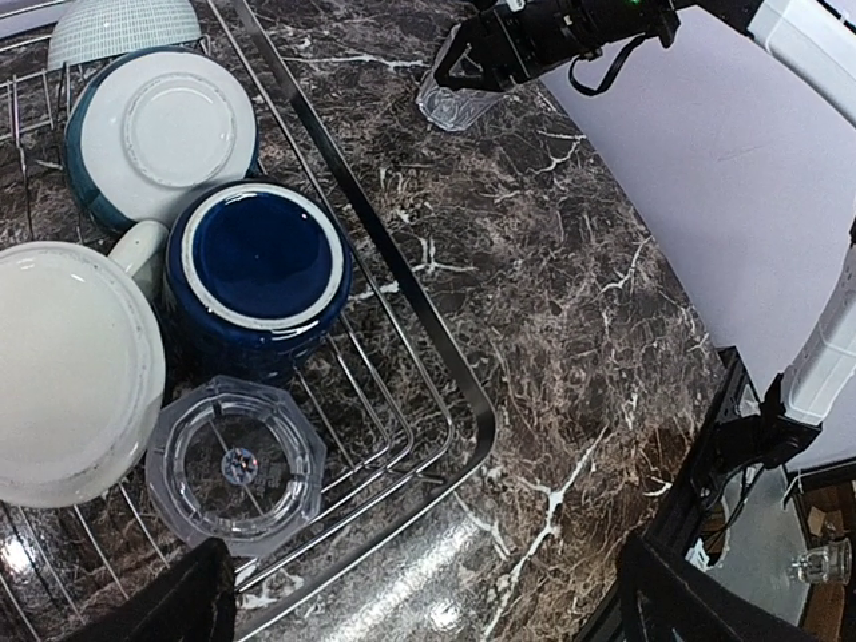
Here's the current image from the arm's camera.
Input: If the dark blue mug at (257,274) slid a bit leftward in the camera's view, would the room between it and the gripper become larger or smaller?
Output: larger
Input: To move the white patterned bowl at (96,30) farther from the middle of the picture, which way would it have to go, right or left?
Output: left
